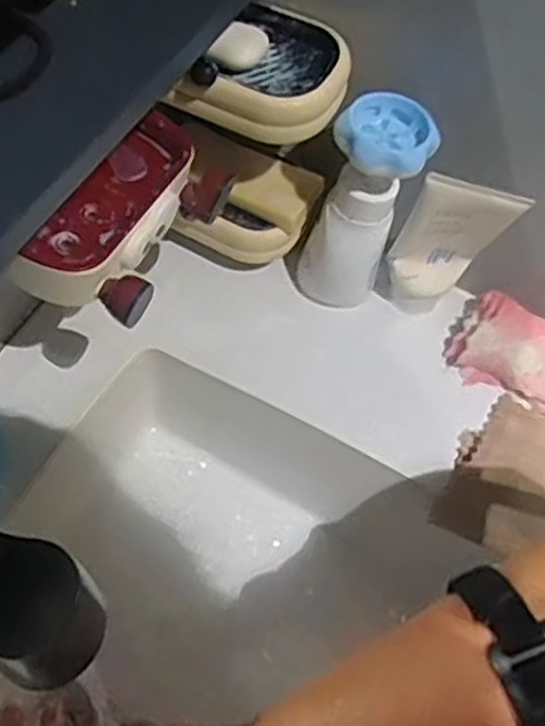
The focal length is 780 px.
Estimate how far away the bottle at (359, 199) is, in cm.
61.8
